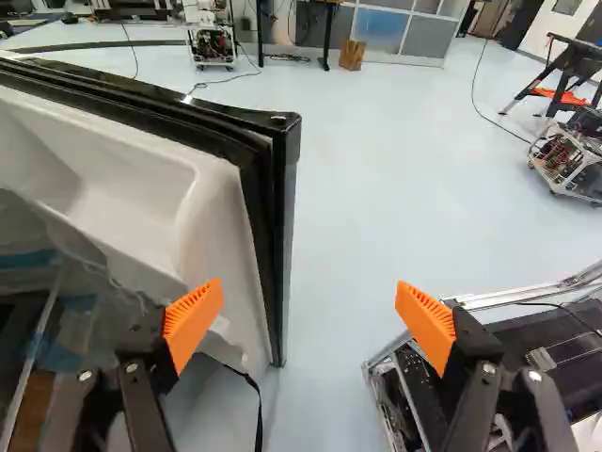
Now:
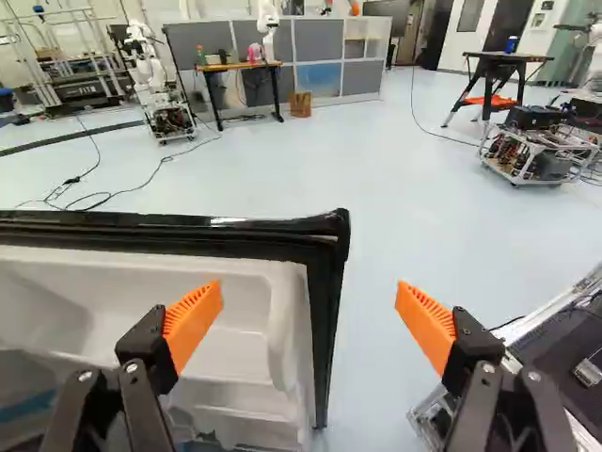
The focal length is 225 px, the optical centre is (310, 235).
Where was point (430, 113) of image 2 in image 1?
[491, 95]
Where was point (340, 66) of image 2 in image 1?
[406, 19]
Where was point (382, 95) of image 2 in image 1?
[445, 64]
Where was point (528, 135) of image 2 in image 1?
[588, 142]
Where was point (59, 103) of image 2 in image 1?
[108, 7]
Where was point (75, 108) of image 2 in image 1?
[123, 16]
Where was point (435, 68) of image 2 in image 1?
[515, 48]
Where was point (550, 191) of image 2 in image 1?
[590, 209]
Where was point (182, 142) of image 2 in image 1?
[220, 71]
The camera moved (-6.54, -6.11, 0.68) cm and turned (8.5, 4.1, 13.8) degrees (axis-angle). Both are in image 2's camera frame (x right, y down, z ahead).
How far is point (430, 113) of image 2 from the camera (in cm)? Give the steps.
In image 1: (491, 95)
Lens distortion: small
Without the rotation = (491, 95) rotated by (-8.5, -4.1, -13.8) degrees = (423, 111)
Disparity in x = 423 - 430 = -7 px, too small to triangulate
Depth by eye: about 337.5 cm
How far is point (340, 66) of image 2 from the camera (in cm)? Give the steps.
In image 1: (406, 19)
Lens distortion: too large to triangulate
Depth by eye: about 356.6 cm
